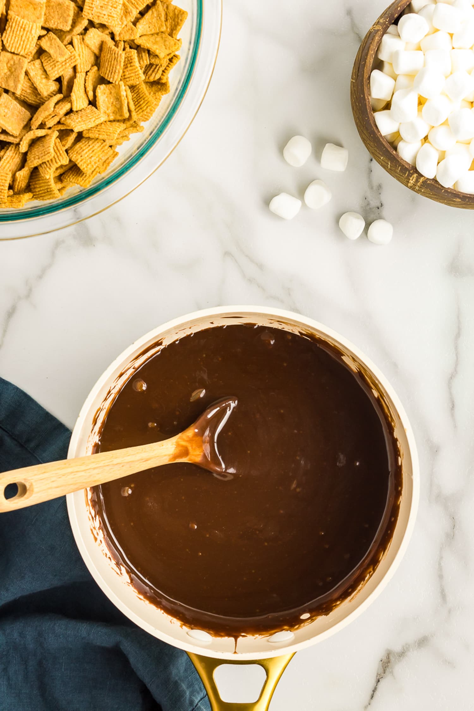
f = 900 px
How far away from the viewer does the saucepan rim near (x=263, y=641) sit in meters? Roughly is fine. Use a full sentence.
The estimated depth of the saucepan rim near (x=263, y=641) from the camera is 0.48 meters.

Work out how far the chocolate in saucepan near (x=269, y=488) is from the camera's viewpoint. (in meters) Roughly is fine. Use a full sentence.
The chocolate in saucepan near (x=269, y=488) has a depth from the camera of 0.48 meters.

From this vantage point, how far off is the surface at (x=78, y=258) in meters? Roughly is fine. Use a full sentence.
The depth of the surface at (x=78, y=258) is 0.51 meters.

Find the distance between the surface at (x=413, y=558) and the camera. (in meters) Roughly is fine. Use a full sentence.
The camera sees the surface at (x=413, y=558) at a depth of 0.52 meters.

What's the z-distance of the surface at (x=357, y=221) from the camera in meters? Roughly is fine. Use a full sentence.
Along the camera's viewing axis, the surface at (x=357, y=221) is 0.50 meters out.

